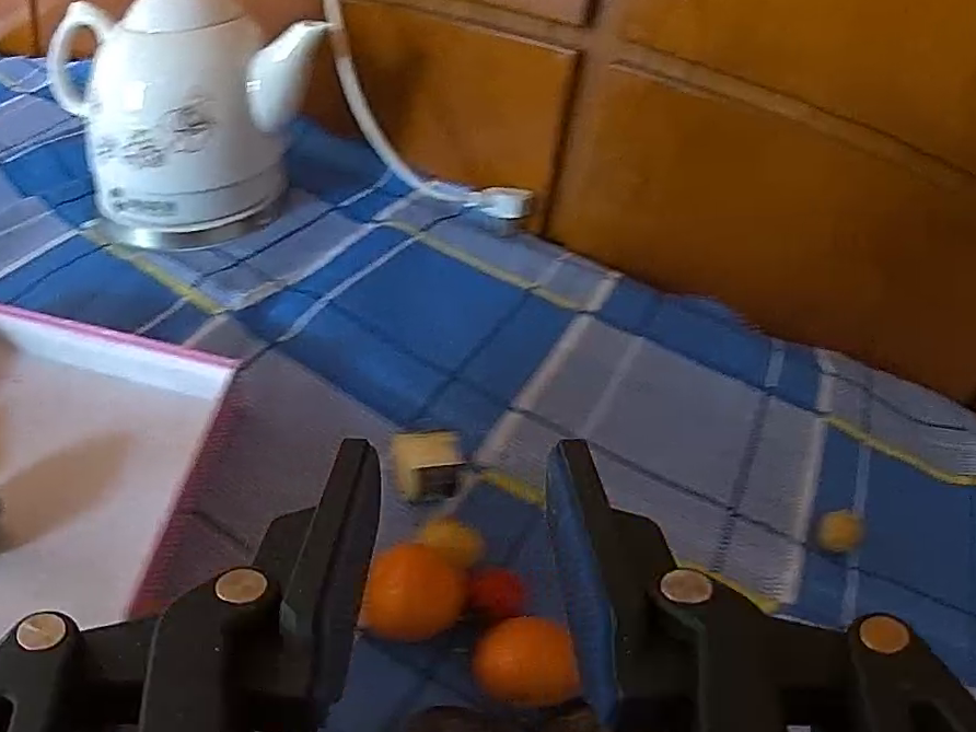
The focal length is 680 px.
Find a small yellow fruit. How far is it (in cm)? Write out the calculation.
Pixel: (461, 544)
Edges: (426, 523), (482, 558)
Size in the image = √((482 - 426)² + (558 - 523)²) = 66 px
True size ≈ 2.8 cm
Distance = focal length · true size / size in the image = 680 · 2.8 / 66 = 28.8 cm
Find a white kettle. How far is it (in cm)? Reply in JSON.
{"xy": [187, 104], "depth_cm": 39.7}
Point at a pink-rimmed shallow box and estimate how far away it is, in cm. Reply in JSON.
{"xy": [90, 430], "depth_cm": 30.0}
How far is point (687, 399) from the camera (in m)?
0.39
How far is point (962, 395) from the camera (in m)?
0.42
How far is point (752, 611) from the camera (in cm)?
7.3
